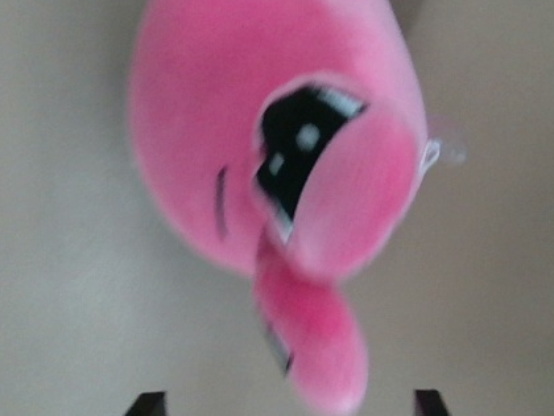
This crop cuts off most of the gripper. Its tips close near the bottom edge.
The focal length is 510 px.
<question>what depth is the pink toy at (x=277, y=122) at</question>
<answer>I'd estimate 15.6 centimeters.</answer>
<question>Sideways adjustment for the pink toy at (x=277, y=122)?</question>
<answer>That's 0.3 centimeters to the left.</answer>
